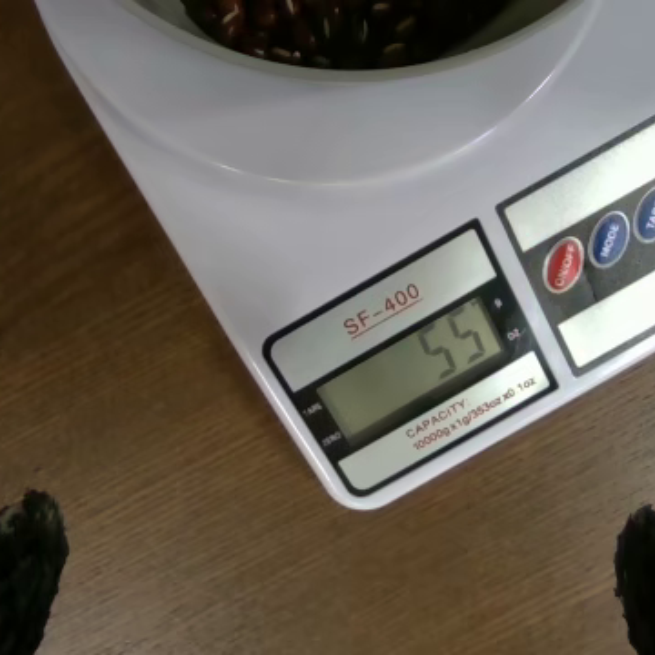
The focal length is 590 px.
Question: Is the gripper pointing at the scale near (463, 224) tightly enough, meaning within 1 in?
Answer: no

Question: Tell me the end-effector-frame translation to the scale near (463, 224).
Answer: 1.2 in to the right, 1.1 in up, 3.3 in forward

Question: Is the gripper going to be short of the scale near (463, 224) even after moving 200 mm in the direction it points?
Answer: no

